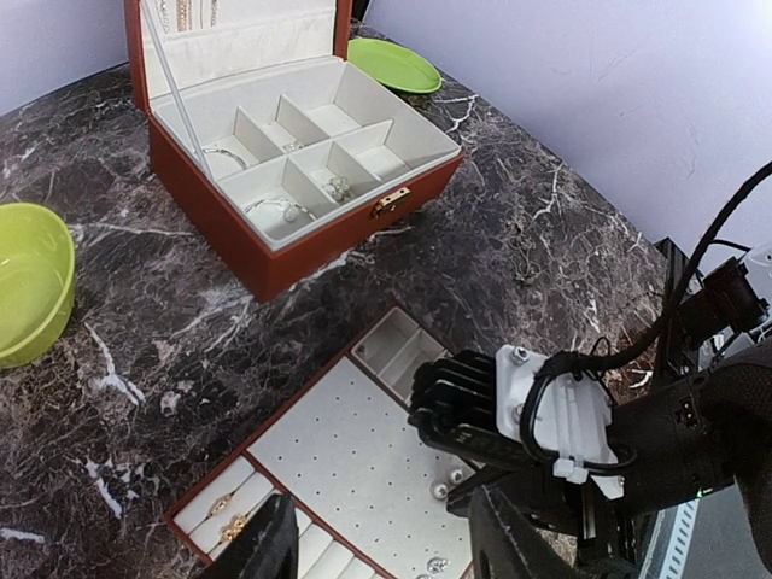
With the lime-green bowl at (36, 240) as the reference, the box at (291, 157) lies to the right in the picture.
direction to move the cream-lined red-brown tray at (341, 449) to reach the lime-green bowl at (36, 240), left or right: left
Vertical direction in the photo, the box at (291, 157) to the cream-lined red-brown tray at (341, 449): down.
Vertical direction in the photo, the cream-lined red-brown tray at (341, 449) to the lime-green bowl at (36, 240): up.
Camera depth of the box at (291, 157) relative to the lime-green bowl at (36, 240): farther.
